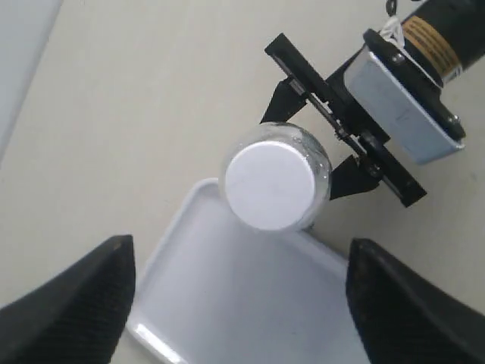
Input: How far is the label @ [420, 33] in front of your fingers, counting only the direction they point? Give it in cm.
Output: 15.8 cm
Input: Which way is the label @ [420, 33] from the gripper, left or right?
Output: Right
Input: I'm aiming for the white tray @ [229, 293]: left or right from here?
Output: Left
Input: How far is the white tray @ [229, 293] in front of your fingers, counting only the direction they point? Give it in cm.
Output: 21.2 cm
